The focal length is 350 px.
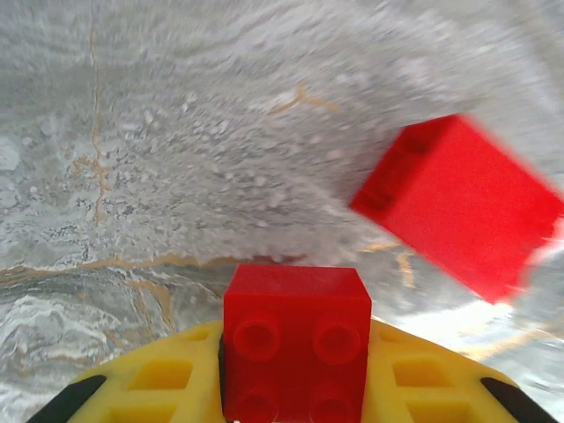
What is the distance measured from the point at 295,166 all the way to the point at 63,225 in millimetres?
74

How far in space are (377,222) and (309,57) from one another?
0.055 m

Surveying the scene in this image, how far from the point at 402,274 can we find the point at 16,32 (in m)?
0.137

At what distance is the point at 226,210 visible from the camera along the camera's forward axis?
4.26 inches

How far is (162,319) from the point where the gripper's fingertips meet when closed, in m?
0.046

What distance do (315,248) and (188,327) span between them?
49 millimetres

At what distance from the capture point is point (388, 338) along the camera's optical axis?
0.079 meters

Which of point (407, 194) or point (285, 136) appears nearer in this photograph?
point (407, 194)

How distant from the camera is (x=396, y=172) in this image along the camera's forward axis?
89mm

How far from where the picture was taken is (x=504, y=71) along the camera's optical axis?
10.8cm

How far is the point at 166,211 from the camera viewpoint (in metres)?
0.107

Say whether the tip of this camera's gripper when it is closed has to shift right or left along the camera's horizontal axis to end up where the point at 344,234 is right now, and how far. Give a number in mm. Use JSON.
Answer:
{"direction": "right", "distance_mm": 17}

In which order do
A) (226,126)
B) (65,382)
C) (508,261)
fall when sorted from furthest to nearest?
1. (226,126)
2. (508,261)
3. (65,382)

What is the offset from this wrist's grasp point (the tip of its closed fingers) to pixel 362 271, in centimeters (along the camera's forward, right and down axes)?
(2.1, 2.4, -1.5)

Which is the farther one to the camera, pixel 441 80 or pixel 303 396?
pixel 441 80

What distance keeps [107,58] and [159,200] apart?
44 mm

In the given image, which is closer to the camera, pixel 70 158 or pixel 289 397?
pixel 289 397

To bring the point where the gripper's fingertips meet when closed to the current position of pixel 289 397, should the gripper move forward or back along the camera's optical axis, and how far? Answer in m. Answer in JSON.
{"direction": "back", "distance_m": 0.017}

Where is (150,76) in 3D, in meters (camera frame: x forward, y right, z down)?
(0.101, -0.040, -0.040)

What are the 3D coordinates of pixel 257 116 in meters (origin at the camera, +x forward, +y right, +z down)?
(0.105, -0.009, -0.029)

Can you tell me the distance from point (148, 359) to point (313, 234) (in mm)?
60

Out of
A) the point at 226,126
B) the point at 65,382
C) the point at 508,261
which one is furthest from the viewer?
the point at 226,126

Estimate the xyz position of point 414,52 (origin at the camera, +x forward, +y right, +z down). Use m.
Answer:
(0.105, 0.039, -0.049)

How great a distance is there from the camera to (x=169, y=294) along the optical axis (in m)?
0.111

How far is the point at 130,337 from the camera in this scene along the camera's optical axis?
112 mm

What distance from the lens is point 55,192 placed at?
0.104 metres

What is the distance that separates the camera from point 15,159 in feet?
0.334
